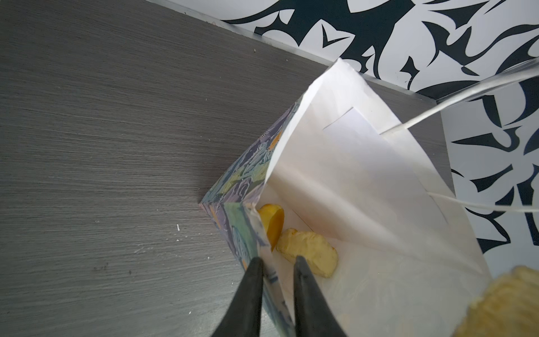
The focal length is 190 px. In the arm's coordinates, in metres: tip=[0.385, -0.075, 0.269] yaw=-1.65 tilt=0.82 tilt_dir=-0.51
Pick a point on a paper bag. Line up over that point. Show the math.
Paper bag: at (335, 123)
Spot straight below the gripper: (272, 270)
Offset right in the picture ≈ 0.067 m
Offset up in the picture ≈ 0.098 m
Picture right, in the arm's axes = (cos(yaw), sin(yaw)) = (cos(-1.65), sin(-1.65)) = (-0.079, -0.997)
Picture up, in the arm's axes = (-sin(yaw), cos(yaw)) = (0.997, -0.079)
Move = offset right * picture right + offset up * picture up = 0.067 * (-0.079, -0.997) + 0.098 * (0.997, -0.079) = (0.092, -0.075) m
Goal = tip + move = (0.385, -0.075) + (0.092, -0.075) = (0.477, -0.150) m
Distance to move = sqrt(0.092^2 + (-0.075)^2) = 0.119 m
Already lined up (within 0.02 m)? 0.119 >= 0.02, so no
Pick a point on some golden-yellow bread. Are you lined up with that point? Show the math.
Golden-yellow bread: at (309, 245)
Spot straight below the gripper: (272, 270)
Offset right in the picture ≈ 0.109 m
Offset up in the picture ≈ -0.007 m, ignoring height (the point only appears above the landing spot because of the viewpoint)
Picture right, in the arm's axes = (cos(yaw), sin(yaw)) = (cos(-1.65), sin(-1.65)) = (-0.079, -0.997)
Picture up, in the arm's axes = (-sin(yaw), cos(yaw)) = (0.997, -0.079)
Move = offset right * picture right + offset up * picture up = 0.109 * (-0.079, -0.997) + (-0.007) * (0.997, -0.079) = (-0.016, -0.108) m
Goal = tip + move = (0.385, -0.075) + (-0.016, -0.108) = (0.369, -0.183) m
Distance to move = sqrt((-0.016)^2 + (-0.108)^2) = 0.109 m
Lined up (within 0.02 m)? 0.109 >= 0.02, so no
